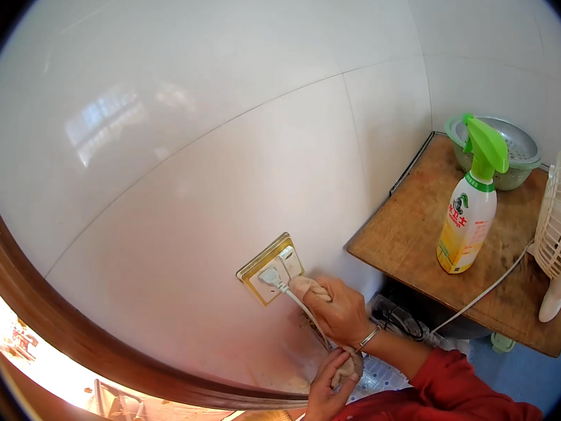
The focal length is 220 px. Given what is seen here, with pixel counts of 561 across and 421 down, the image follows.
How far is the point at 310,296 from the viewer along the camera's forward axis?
0.961 feet

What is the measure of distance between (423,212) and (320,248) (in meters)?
0.240

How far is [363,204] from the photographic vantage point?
1.291 ft

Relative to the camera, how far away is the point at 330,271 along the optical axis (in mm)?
379

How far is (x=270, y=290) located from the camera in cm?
27.7

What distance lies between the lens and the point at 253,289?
0.261 m

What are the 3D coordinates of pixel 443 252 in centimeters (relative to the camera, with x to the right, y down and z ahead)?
(25.7, 6.7, 26.4)

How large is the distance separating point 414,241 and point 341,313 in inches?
7.51

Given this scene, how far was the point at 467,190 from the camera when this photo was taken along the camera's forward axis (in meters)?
0.188

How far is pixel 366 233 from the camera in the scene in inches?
15.19

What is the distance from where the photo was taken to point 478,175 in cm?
16.9

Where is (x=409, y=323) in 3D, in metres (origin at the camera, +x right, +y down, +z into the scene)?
(0.395, 0.353, 0.511)

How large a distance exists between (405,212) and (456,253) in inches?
6.89

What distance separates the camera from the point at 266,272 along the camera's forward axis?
0.846 ft

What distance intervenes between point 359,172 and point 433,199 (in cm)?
21.1

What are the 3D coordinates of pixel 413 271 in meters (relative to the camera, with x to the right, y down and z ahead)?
(0.215, 0.100, 0.292)
